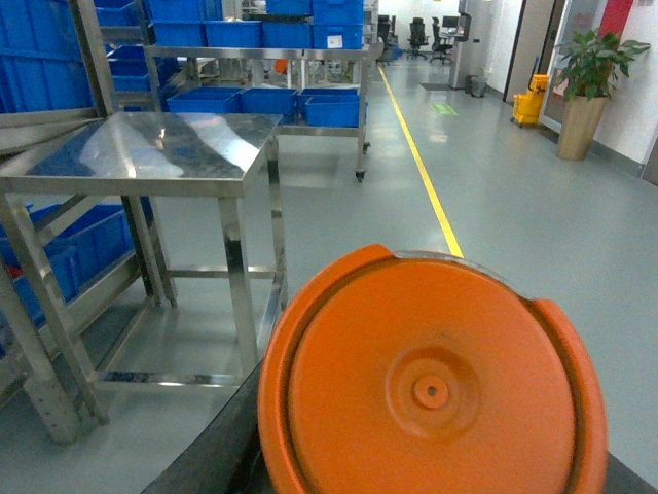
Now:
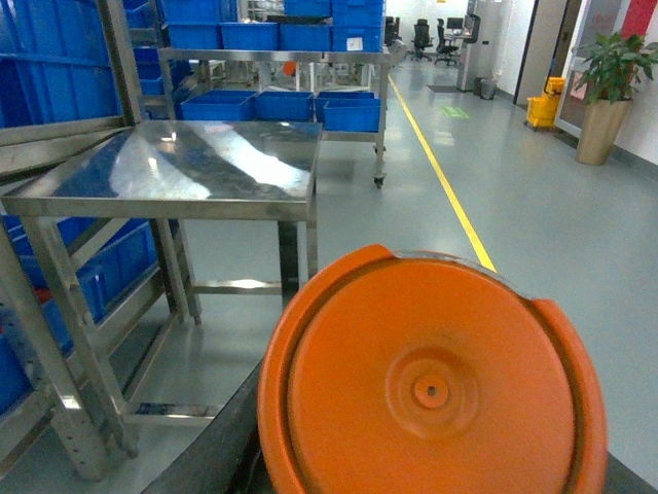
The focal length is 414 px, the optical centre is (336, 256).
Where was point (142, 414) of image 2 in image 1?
[111, 381]
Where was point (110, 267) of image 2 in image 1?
[86, 250]
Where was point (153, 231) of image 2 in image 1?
[129, 218]
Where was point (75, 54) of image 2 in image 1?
[48, 49]
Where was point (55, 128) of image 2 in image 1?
[26, 116]
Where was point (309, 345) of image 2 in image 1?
moved
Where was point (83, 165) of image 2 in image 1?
[53, 150]
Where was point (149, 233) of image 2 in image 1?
[125, 220]
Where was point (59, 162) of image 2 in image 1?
[28, 147]
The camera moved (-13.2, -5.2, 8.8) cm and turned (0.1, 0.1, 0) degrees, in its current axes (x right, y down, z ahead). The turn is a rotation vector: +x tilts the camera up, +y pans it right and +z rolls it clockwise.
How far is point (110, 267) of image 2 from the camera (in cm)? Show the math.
Match in image 1: (86, 250)
Lens distortion: small
Without the rotation = (86, 250) rotated by (-0.1, -0.1, 0) degrees = (85, 251)
Parallax in x = 85 - 110 = -25 px
Pixels from centre = 85 - 336 = -251 px
Depth = (focal length * move right - pixels from centre * move ahead) / parallax = (414 * (-13.2) - (-251) * 8.8) / (-25) = (-5464.8 - (-2208.8)) / (-25) = -3256 / (-25) = 130.2 cm
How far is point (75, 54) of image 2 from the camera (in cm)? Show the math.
Match in image 1: (48, 49)
Lens distortion: small
Without the rotation = (48, 49) rotated by (-0.1, -0.1, 0) degrees = (47, 50)
Parallax in x = 47 - 75 = -28 px
Pixels from centre = 47 - 336 = -289 px
Depth = (focal length * move right - pixels from centre * move ahead) / parallax = (414 * (-13.2) - (-289) * 8.8) / (-28) = (-5464.8 - (-2543.2)) / (-28) = -2921.6 / (-28) = 104.3 cm
